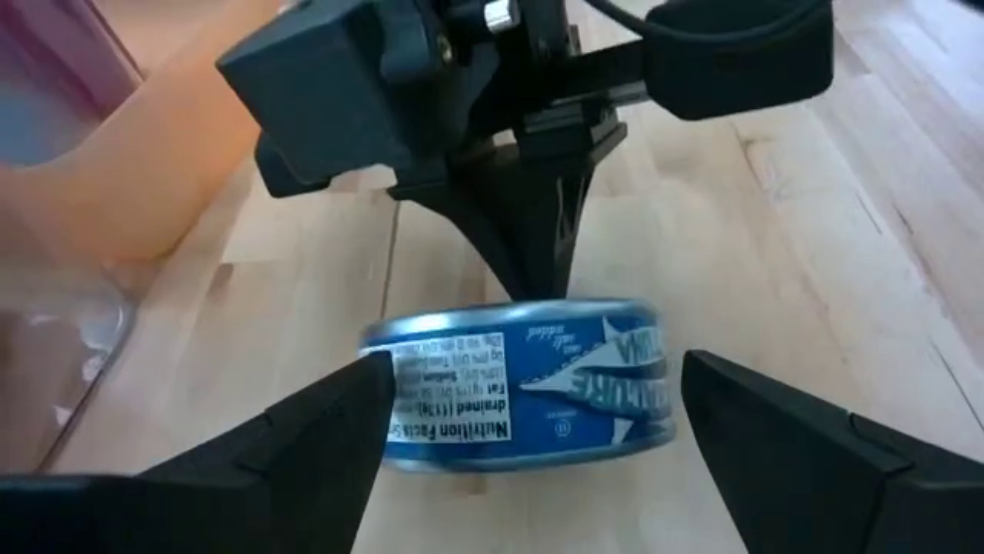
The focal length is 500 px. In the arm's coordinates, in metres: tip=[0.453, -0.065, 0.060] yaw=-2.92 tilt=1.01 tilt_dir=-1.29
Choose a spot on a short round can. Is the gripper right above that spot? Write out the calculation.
Short round can: pixel (531, 400)
Spot straight below the gripper: (542, 368)
Offset right in the image: about -0.002 m
Offset up in the image: about -0.011 m
Image right, in the arm's axes = (cos(yaw), sin(yaw)) = (cos(-2.92), sin(-2.92)) = (-0.976, -0.220)
Image up, in the arm's axes = (-sin(yaw), cos(yaw)) = (0.220, -0.976)
Move = offset right * image right + offset up * image up = -0.002 * (-0.976, -0.220) + (-0.011) * (0.220, -0.976) = (0.000, 0.011) m
New position = tip + move = (0.453, -0.065) + (0.000, 0.011) = (0.453, -0.054) m
Length of the move = sqrt(0.000^2 + 0.011^2) = 0.011 m
Lined up (within 0.02 m)? 0.011 < 0.02, so yes
